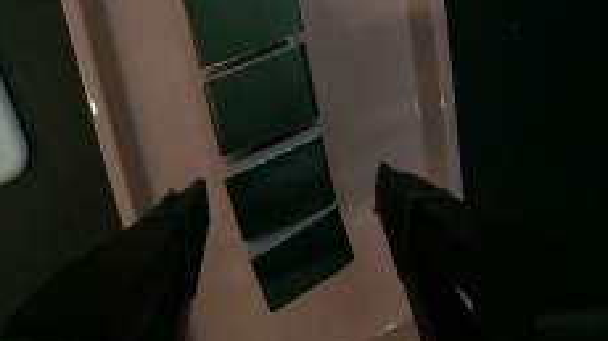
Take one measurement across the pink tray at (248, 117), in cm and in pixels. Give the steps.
Actual size ≈ 15.7 cm
Edge pixels: (99, 136), (450, 92)
Size in the image = √((450 − 99)² + (136 − 92)²) = 354 px
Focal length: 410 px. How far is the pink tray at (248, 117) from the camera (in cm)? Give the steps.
Distance from the camera = focal length × actual size ÷ size in the image = 410 × 15.7 ÷ 354 = 18.2 cm
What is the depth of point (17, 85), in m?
0.174
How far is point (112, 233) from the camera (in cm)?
19.1
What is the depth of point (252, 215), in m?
0.158
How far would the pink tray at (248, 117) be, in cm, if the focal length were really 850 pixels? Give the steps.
Distance from the camera = focal length × actual size ÷ size in the image = 850 × 15.7 ÷ 354 = 37.7 cm
